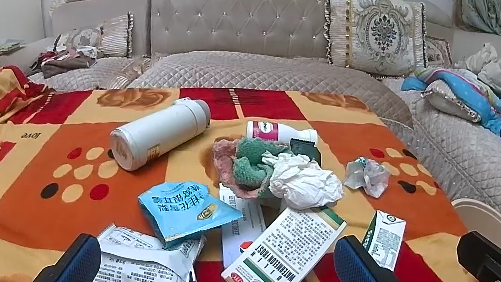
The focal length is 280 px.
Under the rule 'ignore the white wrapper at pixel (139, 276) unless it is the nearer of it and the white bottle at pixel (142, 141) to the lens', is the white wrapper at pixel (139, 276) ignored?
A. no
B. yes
A
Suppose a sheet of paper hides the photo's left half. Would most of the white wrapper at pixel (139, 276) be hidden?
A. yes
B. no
A
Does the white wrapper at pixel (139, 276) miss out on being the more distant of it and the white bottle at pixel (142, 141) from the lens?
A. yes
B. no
A
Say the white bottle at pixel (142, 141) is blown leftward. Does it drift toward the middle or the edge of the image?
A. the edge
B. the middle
A
